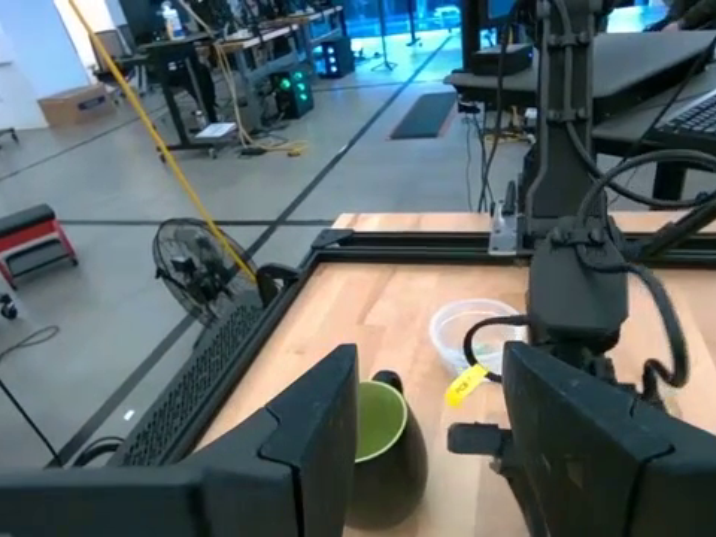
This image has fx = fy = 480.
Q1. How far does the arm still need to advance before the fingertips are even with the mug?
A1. 19.5 centimetres

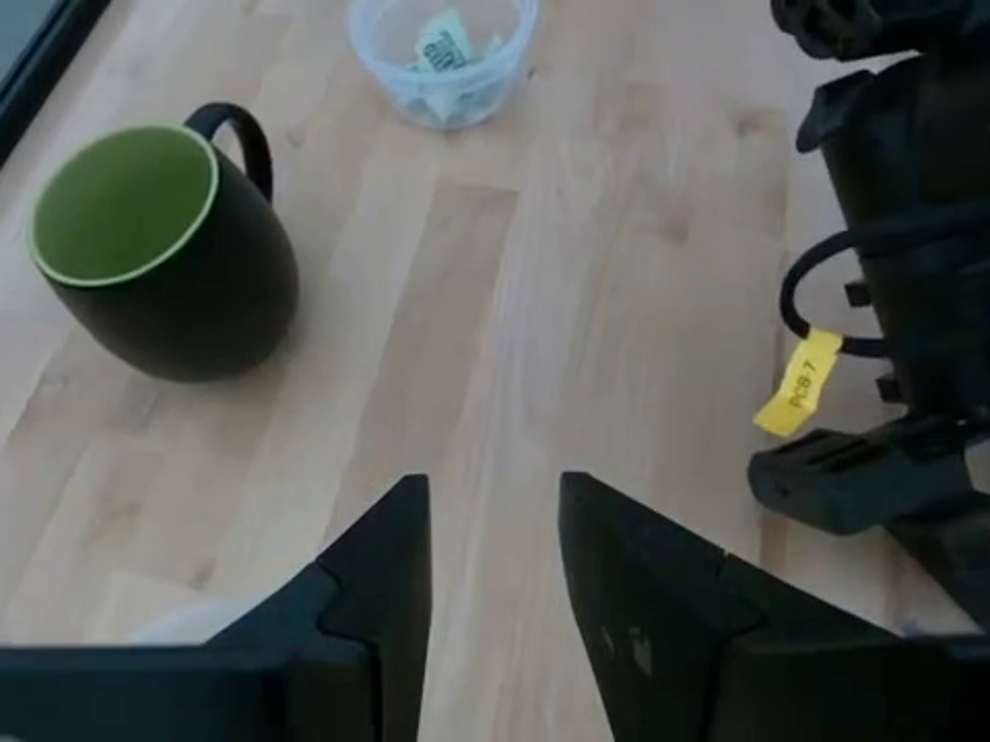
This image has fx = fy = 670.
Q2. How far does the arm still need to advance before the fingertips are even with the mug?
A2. 21.4 centimetres

